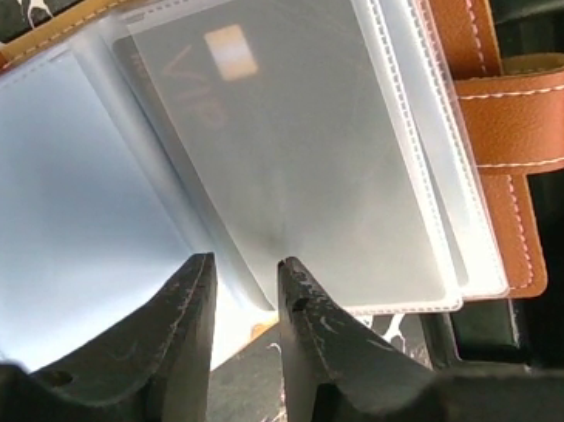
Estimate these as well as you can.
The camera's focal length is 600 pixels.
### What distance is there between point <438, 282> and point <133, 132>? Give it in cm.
8.0 cm.

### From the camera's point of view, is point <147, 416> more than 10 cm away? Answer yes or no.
No.

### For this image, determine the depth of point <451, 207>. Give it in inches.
5.3 in.

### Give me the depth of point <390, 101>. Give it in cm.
12.1 cm.

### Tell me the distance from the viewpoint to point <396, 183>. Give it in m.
0.132 m.

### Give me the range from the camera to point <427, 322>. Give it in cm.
18.0 cm.

